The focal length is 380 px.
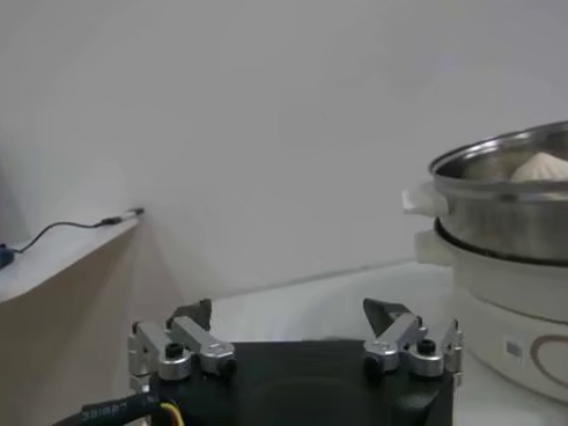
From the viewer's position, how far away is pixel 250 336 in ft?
2.02

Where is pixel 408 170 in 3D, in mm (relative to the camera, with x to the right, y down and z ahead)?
(229, -77, 715)

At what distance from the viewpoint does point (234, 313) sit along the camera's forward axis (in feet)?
2.32

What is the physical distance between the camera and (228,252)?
781 mm

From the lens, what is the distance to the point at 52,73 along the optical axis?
72.3cm

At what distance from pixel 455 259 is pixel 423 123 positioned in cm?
35.6

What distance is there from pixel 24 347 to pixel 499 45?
117.6cm

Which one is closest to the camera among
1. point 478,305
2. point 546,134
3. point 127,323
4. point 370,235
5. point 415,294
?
point 478,305

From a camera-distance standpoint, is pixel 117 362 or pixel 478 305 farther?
pixel 117 362

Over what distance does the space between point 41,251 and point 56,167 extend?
0.776ft

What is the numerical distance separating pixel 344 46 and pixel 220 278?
1.651ft

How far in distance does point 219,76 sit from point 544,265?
585mm

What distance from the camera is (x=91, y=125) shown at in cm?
74.2

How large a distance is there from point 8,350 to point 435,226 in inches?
39.50

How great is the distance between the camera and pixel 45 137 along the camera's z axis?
75.5 centimetres

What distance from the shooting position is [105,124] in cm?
73.9

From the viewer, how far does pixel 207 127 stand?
0.72m

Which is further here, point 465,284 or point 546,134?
point 546,134

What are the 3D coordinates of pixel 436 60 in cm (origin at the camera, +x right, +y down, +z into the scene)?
(26.0, -25.9, 66.6)

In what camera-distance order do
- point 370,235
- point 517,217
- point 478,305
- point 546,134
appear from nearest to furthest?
point 517,217, point 478,305, point 546,134, point 370,235

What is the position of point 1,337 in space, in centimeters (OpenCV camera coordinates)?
(-68.4, 30.1, 87.8)

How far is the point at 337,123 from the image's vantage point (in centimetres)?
70.5

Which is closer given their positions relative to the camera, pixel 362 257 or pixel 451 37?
pixel 451 37
